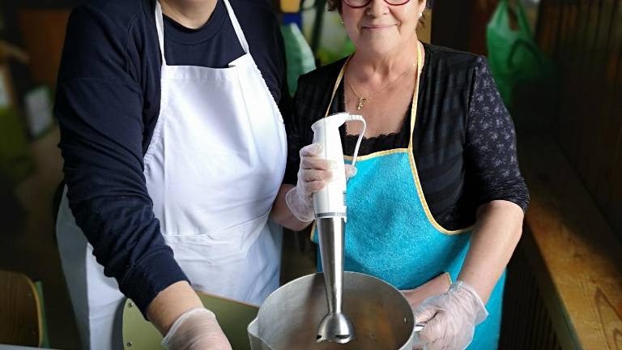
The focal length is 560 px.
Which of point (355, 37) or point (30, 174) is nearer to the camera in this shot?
point (355, 37)

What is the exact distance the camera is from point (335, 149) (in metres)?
0.98

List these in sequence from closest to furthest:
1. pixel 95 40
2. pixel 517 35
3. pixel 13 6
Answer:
pixel 95 40
pixel 517 35
pixel 13 6

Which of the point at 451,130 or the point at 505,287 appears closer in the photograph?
the point at 451,130

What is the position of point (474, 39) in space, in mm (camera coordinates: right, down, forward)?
(552, -459, 1881)

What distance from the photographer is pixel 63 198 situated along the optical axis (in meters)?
1.35

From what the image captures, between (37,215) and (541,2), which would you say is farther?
(37,215)

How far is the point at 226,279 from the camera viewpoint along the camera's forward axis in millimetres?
1274

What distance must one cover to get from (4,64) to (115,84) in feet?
5.38

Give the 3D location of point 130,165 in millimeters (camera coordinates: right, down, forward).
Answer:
(-314, -16, 968)

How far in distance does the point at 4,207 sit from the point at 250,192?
1777 mm

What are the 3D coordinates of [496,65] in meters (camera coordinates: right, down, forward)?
(0.60, -0.36, 1.81)

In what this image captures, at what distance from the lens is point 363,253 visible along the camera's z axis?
1232mm

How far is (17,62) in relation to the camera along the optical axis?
7.59ft

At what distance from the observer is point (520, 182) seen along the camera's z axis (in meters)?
1.12

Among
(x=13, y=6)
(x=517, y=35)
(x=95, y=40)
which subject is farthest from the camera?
(x=13, y=6)

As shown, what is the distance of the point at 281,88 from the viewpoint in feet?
4.27

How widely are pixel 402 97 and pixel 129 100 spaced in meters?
0.54

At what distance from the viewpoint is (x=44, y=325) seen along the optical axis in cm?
139

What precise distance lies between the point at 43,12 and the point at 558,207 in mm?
2035

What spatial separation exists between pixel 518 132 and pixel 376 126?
37.4 inches

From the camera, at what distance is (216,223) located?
1.21m

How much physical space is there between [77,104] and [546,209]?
126 cm
